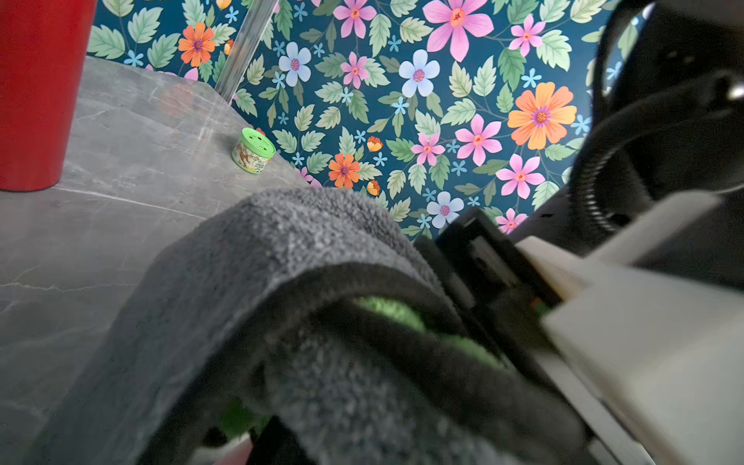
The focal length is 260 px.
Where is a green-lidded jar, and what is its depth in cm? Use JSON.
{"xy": [254, 150], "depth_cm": 47.6}
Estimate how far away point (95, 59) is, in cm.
40.7
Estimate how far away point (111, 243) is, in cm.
25.4
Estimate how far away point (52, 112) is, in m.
0.210
